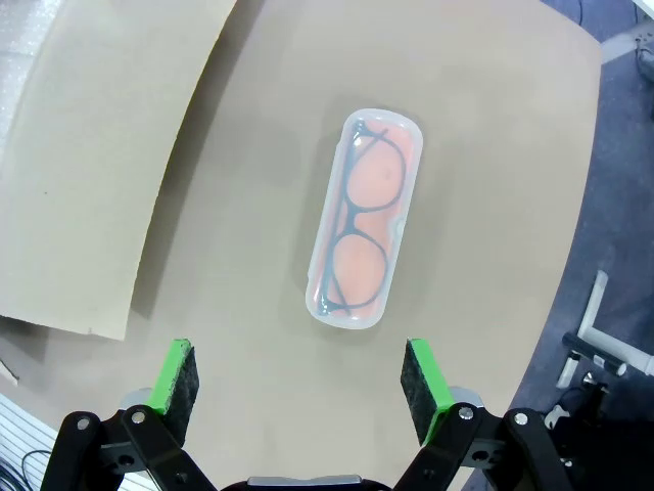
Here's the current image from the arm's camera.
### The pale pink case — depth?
0.284 metres

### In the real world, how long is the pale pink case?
0.175 metres

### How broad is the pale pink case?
0.064 metres

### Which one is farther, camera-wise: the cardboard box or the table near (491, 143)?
the table

